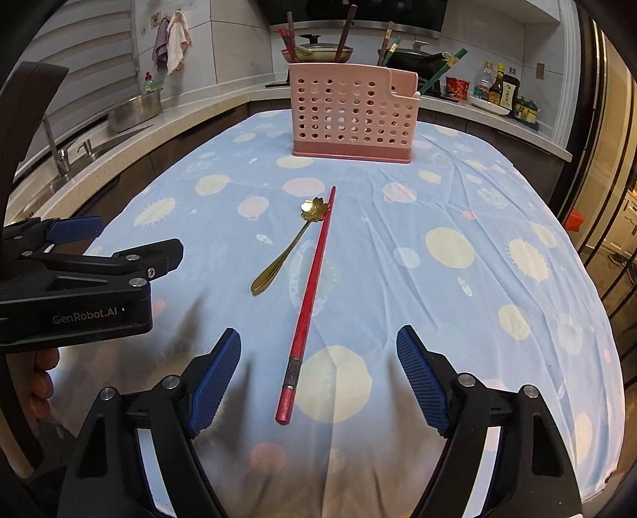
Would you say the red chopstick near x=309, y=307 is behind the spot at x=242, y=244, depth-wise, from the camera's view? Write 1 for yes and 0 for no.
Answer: 0
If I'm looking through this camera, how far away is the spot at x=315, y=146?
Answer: 0.339 meters
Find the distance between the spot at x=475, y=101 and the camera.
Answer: 0.687 meters
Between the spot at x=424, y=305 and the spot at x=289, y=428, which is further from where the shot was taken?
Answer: the spot at x=424, y=305
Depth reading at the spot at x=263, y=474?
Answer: 0.093 meters
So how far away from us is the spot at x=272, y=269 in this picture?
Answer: 0.192 meters
